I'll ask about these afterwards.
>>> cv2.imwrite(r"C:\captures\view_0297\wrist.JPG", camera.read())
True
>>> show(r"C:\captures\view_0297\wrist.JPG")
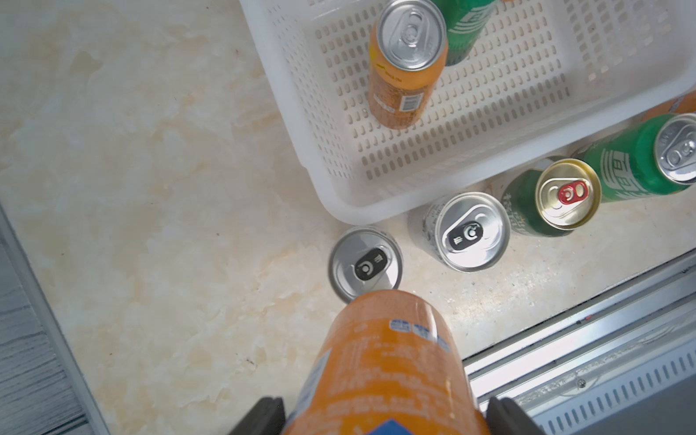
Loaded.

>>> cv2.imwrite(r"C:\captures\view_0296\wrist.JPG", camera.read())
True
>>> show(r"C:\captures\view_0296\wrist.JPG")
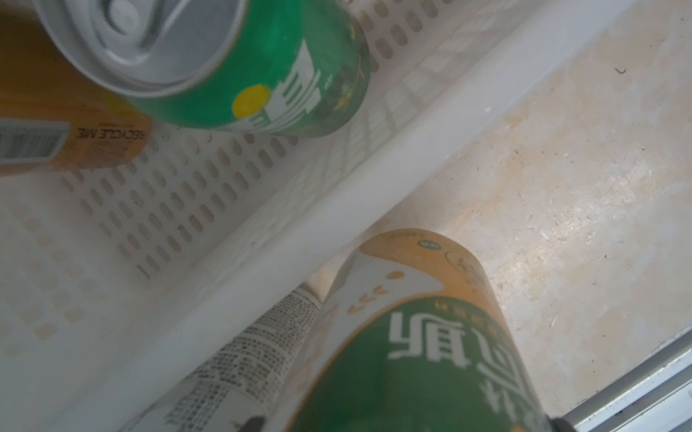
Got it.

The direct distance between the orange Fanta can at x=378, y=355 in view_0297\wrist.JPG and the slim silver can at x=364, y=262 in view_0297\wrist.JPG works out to 12.4 cm.
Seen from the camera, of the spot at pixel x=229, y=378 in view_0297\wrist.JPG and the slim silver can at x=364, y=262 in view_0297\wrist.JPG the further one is the spot at pixel x=229, y=378 in view_0297\wrist.JPG.
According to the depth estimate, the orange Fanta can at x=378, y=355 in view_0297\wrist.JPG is 8.4 cm from the camera.
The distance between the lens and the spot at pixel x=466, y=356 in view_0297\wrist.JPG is 33.8 cm.
